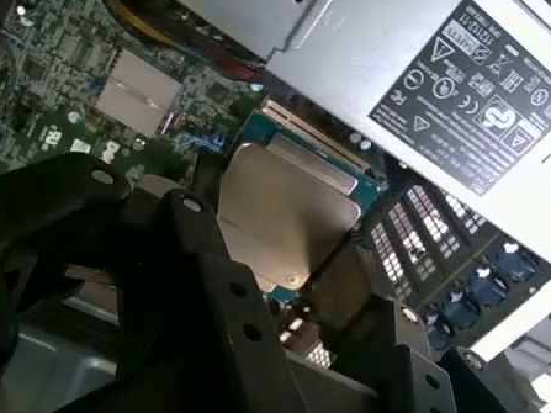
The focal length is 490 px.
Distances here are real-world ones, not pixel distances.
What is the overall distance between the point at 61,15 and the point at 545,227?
0.292 m

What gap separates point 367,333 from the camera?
0.119m

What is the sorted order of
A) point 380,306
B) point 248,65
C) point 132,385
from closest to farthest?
point 132,385 < point 380,306 < point 248,65

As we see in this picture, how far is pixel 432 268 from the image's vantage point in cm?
29.6

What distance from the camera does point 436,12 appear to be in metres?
0.169

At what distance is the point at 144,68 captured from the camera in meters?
0.307

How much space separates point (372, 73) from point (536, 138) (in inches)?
2.86

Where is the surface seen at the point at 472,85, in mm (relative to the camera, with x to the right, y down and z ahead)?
(72, -44, 182)

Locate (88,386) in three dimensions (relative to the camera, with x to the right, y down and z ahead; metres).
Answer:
(-0.166, 0.159, 0.417)

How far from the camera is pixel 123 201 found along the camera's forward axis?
0.345 feet

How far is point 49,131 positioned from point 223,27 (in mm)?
216

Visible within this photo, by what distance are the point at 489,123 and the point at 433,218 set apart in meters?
0.136

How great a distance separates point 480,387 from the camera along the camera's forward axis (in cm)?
10.4

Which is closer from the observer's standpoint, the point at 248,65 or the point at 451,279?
the point at 248,65

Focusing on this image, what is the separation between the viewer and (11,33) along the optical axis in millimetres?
302

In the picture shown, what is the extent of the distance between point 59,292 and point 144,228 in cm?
2.2

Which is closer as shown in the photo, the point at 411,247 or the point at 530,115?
the point at 530,115

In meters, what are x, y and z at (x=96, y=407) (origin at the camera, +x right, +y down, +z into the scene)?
(-0.024, 0.027, 0.063)

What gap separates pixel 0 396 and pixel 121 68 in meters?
0.276

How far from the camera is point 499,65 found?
179 millimetres

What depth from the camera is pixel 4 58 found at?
30.8cm

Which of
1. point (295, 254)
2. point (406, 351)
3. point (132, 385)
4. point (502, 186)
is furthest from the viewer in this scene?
point (502, 186)

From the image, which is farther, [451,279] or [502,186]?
[451,279]
